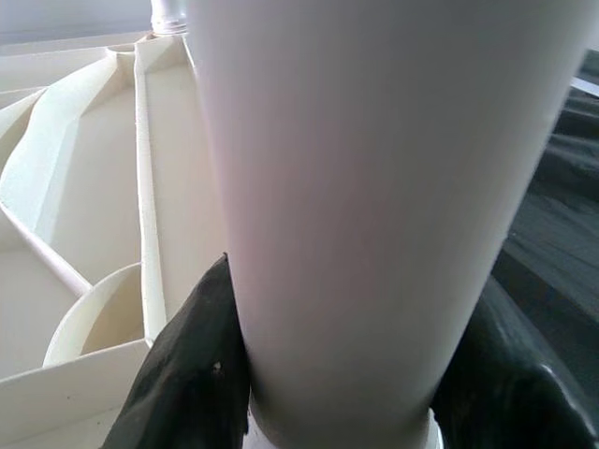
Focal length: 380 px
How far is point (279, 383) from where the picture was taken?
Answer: 61mm
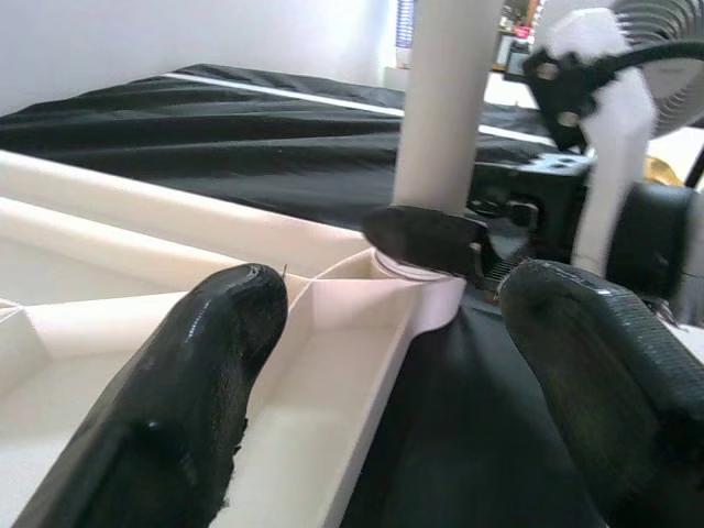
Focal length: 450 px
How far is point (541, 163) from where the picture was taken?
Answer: 191mm
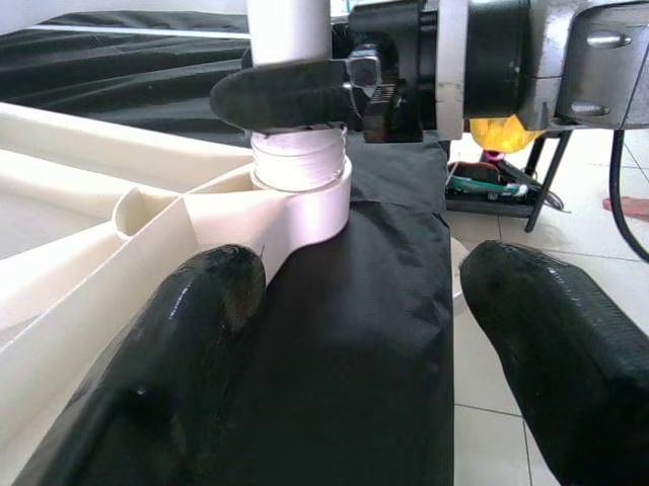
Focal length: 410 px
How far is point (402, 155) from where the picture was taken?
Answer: 371mm
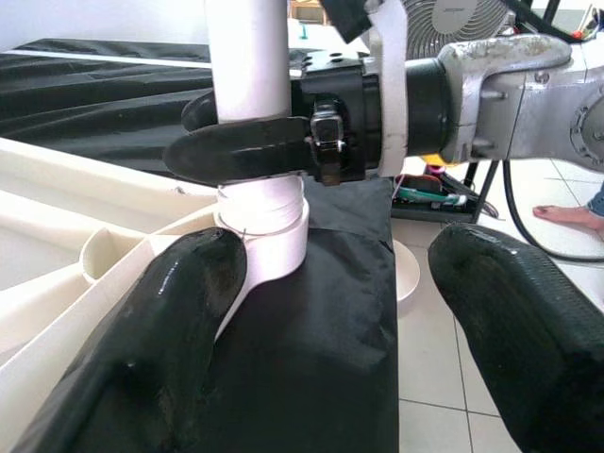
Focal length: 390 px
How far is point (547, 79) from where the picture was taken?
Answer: 160mm
